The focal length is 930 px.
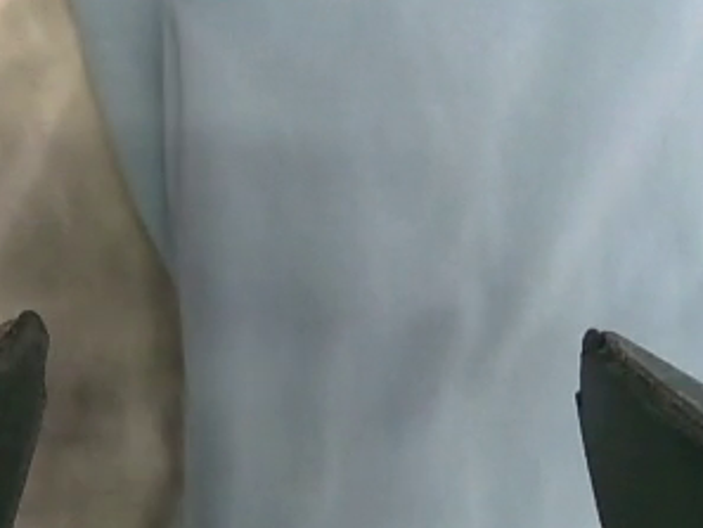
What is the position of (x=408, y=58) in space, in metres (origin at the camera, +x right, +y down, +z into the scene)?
(0.013, -0.047, 0.211)

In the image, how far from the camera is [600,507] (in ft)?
0.451

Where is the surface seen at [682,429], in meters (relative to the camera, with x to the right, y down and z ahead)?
(0.037, 0.018, 0.103)

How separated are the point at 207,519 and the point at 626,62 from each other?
15.2cm

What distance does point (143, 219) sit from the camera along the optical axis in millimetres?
200

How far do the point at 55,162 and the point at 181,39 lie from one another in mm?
37

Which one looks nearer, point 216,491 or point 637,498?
point 637,498

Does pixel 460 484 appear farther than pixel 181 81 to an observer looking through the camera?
Yes

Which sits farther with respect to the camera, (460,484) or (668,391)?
(460,484)

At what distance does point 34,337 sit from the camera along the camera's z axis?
0.479 ft

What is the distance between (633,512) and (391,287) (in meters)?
0.105

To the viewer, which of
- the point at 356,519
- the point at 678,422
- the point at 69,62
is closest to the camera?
the point at 678,422

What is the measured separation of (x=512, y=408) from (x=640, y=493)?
127 mm

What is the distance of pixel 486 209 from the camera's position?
0.227 m

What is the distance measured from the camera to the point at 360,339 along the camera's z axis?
21.9 cm

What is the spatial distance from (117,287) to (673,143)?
153mm

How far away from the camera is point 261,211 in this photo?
20.7cm

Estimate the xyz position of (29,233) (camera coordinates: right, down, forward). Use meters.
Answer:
(-0.066, -0.006, 0.189)

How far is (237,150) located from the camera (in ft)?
0.668

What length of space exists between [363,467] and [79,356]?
7.3 centimetres

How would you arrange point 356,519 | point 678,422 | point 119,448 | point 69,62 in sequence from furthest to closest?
point 356,519
point 119,448
point 69,62
point 678,422

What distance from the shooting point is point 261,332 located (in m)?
0.210

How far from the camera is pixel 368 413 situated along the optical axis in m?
0.224
